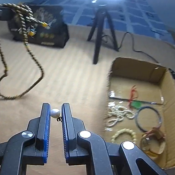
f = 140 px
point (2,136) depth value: 24.5 centimetres
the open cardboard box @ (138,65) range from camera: 35.7 centimetres
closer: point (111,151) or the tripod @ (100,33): point (111,151)
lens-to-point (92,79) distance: 38.0 centimetres
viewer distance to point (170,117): 29.0 centimetres
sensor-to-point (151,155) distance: 23.8 centimetres
